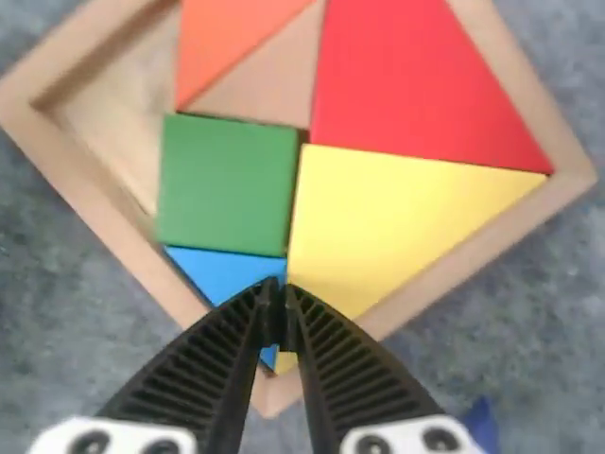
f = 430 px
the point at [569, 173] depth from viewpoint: 118 mm
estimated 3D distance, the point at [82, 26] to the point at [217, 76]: 37 mm
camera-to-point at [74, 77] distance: 115 mm
